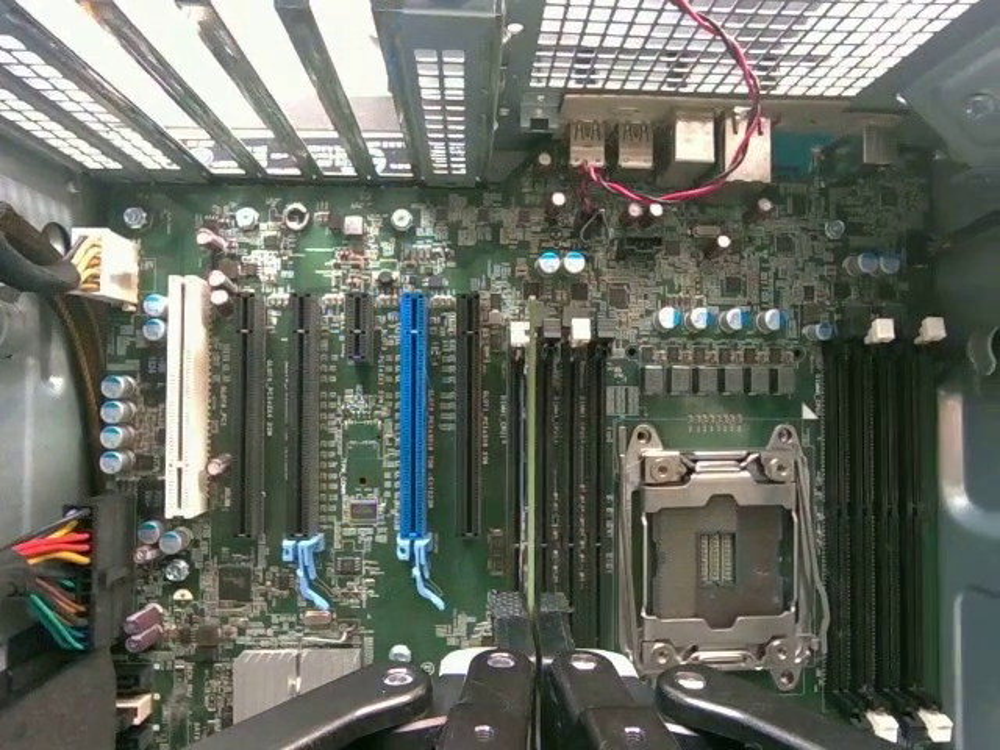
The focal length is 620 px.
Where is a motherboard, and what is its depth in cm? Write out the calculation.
Pixel: (417, 402)
Edges: (105, 467), (929, 423)
Size in the image = sqrt((929 - 105)**2 + (467 - 423)**2) = 825 px
Physical size ~ 31.4 cm
Depth = focal length * physical size / size in the image = 620 * 31.4 / 825 = 23.6 cm
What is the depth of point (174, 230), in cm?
23.1
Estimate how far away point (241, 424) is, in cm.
22.2
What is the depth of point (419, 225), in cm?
23.6
